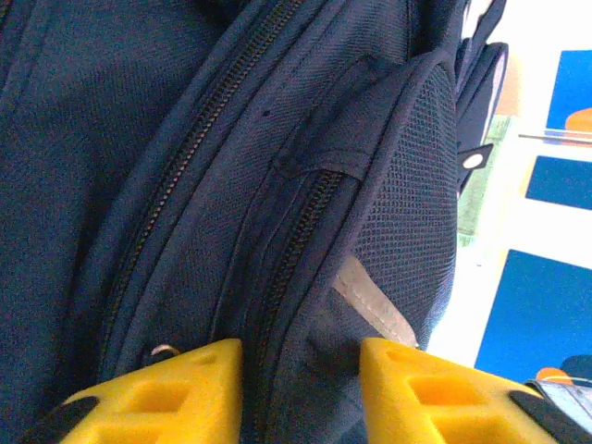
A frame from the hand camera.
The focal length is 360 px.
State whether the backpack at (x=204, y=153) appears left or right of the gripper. left
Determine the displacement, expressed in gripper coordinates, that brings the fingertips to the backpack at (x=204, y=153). left by 2.3 cm, up by 4.9 cm, forward by 1.3 cm
